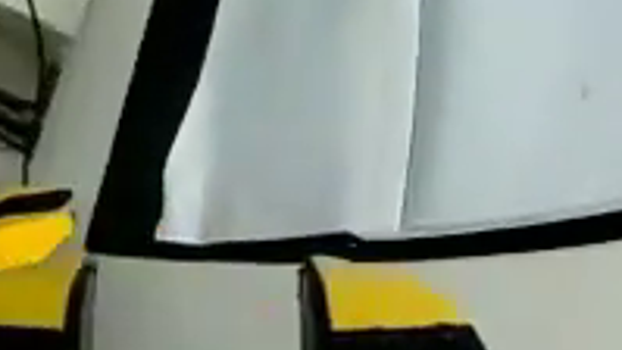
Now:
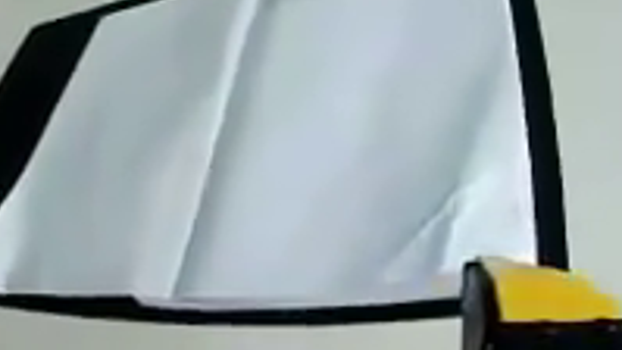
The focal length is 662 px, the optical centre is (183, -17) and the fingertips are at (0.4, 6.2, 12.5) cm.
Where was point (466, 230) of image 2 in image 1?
out of view
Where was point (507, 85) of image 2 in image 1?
out of view
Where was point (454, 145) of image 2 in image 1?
out of view
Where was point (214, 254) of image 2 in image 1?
[449, 146]
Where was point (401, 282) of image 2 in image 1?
out of view
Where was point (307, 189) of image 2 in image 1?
[569, 7]
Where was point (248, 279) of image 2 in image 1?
[502, 181]
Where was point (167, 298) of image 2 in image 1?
[395, 228]
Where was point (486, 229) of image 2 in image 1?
out of view
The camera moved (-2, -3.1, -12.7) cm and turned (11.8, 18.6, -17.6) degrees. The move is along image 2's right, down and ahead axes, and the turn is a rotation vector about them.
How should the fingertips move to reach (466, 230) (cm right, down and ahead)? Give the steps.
Match in image 1: out of view, so can't triangulate
Depth ≈ 26.4 cm
Right of the camera ≈ 12.8 cm
Down from the camera ≈ 11.1 cm
From the fingertips = (right, down, depth) − fingertips = (12.8, 11.1, 26.4) − (0.4, 6.2, 12.5) = (12.4, 4.9, 13.9) cm
Would closing now pinch that exact spot? no
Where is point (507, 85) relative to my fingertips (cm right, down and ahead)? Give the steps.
Match in image 1: out of view, so can't triangulate
Depth ≈ 31.7 cm
Right of the camera ≈ 17.1 cm
Down from the camera ≈ 5.4 cm
From the fingertips = (right, down, depth) − fingertips = (17.1, 5.4, 31.7) − (0.4, 6.2, 12.5) = (16.7, -0.8, 19.2) cm
Would closing now pinch that exact spot? no
